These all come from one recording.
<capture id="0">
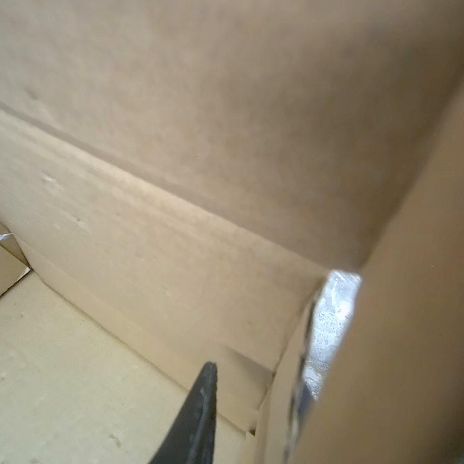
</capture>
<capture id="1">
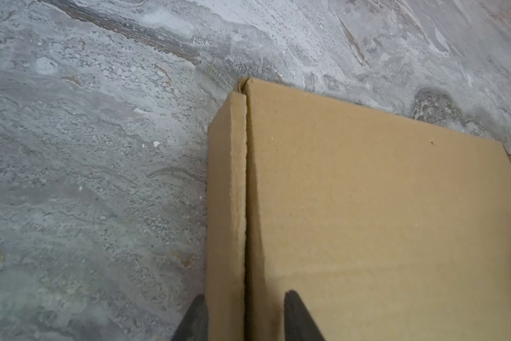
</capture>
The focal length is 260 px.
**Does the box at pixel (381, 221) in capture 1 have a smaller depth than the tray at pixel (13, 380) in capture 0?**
yep

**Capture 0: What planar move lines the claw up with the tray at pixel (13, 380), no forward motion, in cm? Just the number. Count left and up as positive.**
+19.3, -12.0

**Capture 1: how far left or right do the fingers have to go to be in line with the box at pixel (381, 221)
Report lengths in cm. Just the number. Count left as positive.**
-7.9

